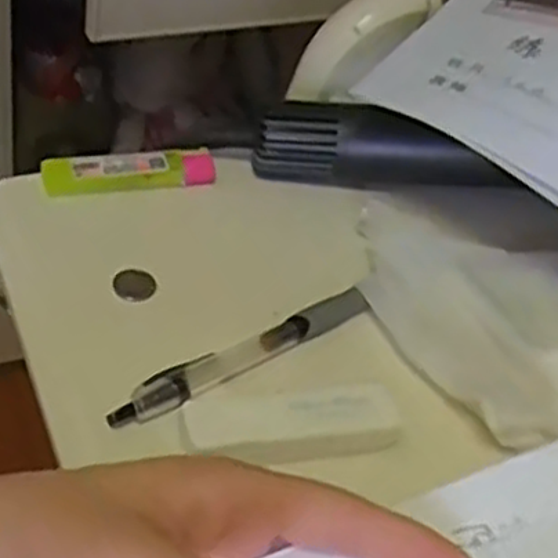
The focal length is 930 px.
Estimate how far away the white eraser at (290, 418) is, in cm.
32.9
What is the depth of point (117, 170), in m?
0.427
